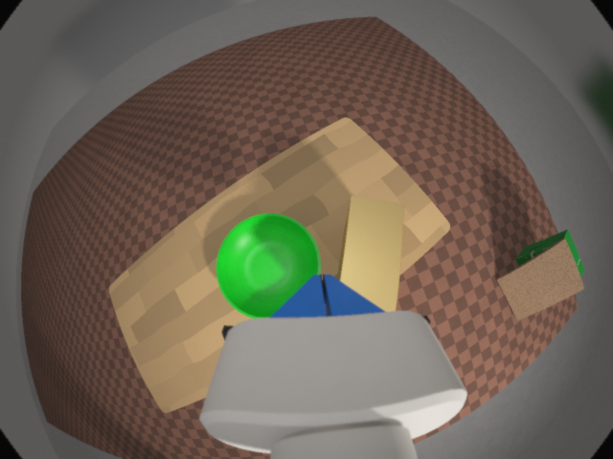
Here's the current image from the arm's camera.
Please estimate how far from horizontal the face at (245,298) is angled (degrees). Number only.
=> 45
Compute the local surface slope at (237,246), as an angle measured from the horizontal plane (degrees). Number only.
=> 47
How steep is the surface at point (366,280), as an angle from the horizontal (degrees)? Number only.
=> 0
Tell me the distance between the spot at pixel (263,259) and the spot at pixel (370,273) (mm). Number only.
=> 141
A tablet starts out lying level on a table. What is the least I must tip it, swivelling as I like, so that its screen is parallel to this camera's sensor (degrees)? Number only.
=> 18
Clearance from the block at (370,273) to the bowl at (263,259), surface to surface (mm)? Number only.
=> 18
